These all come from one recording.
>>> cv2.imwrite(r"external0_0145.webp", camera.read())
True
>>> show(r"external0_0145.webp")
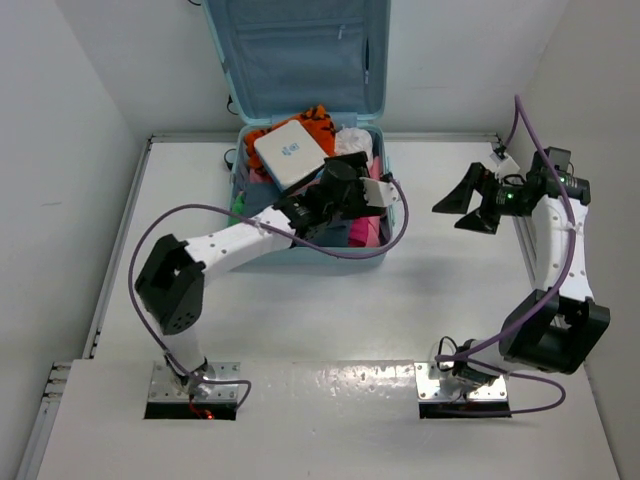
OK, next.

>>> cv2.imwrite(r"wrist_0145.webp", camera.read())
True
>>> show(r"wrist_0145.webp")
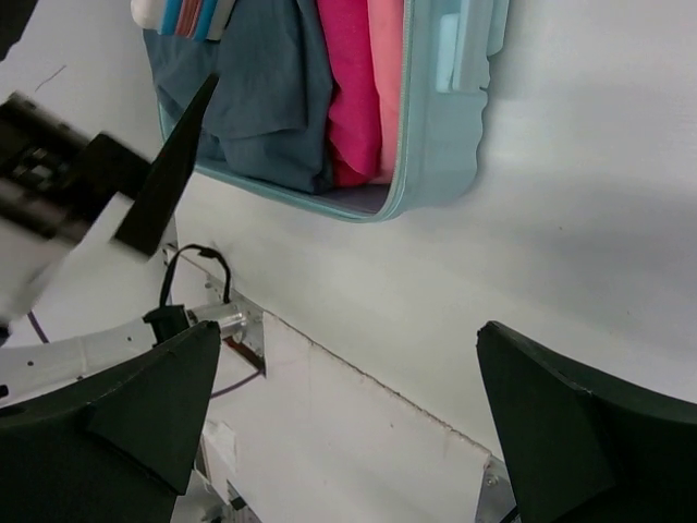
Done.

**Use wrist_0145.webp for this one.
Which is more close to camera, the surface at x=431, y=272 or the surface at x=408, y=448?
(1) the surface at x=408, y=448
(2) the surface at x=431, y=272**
(2) the surface at x=431, y=272

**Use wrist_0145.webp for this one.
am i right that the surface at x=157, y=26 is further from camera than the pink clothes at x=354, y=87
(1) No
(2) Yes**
(2) Yes

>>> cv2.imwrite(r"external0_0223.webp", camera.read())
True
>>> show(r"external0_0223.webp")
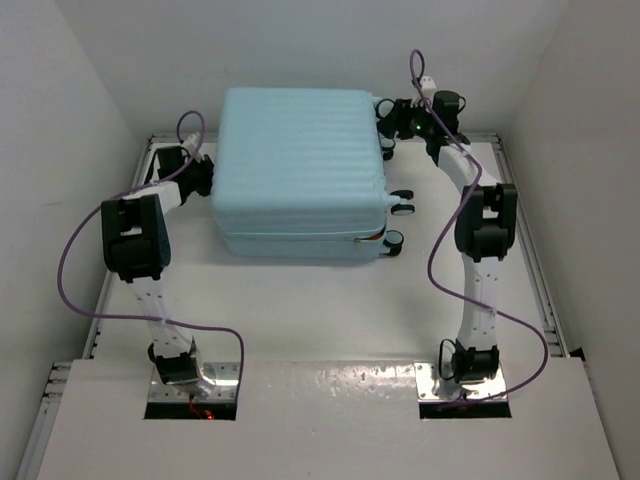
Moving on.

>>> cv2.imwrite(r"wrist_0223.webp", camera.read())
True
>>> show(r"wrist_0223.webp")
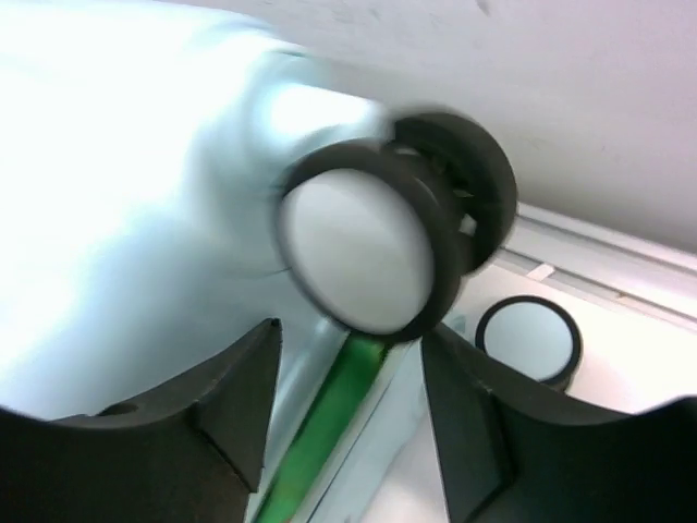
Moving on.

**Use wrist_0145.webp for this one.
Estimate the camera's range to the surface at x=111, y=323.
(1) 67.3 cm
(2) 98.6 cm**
(2) 98.6 cm

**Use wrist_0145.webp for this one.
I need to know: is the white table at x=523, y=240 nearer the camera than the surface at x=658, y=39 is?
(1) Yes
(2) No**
(2) No

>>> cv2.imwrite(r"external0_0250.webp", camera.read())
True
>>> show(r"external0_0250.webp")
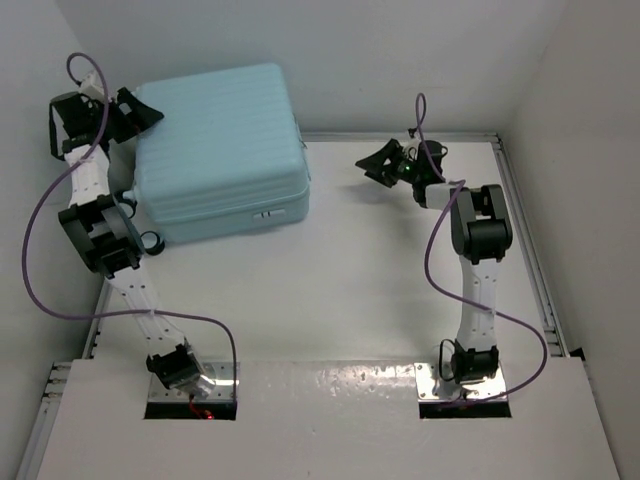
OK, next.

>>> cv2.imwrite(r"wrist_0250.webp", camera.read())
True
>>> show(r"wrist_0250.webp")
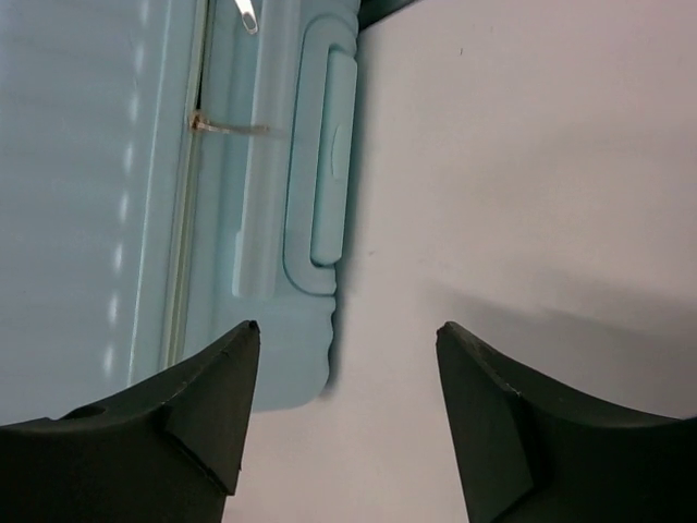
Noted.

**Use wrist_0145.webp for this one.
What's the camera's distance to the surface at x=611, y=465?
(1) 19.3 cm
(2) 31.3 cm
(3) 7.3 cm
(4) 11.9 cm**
(3) 7.3 cm

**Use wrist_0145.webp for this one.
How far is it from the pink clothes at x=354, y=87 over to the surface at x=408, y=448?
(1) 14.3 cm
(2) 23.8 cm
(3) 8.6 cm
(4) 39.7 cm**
(4) 39.7 cm

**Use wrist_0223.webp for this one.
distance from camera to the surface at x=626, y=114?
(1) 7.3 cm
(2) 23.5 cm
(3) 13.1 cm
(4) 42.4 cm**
(2) 23.5 cm

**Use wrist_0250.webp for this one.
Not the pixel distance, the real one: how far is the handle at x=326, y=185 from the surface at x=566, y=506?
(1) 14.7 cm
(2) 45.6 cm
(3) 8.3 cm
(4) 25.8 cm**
(4) 25.8 cm

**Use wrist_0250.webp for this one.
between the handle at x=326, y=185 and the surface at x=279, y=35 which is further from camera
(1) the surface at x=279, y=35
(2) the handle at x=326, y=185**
(2) the handle at x=326, y=185

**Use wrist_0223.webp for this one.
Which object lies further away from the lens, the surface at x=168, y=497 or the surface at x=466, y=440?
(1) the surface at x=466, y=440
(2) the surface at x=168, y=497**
(1) the surface at x=466, y=440

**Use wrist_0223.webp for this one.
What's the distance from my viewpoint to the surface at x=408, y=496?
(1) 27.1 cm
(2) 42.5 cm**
(1) 27.1 cm

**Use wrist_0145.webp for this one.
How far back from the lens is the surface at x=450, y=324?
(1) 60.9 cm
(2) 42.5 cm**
(2) 42.5 cm

